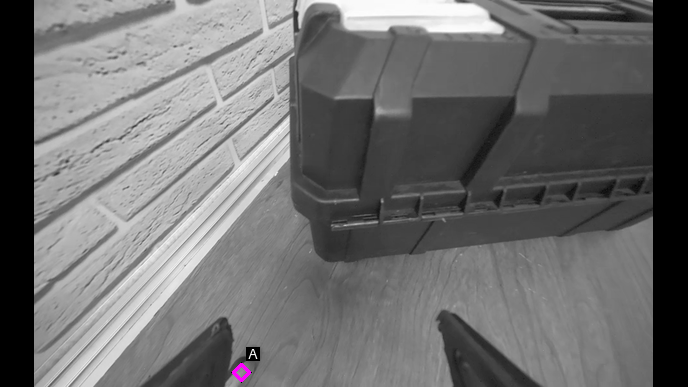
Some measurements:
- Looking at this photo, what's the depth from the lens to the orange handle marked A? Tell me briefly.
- Around 6.3 in.
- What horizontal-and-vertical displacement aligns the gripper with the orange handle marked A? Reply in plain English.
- 2.8 in to the left and 3.6 in down to line up with the orange handle marked A.
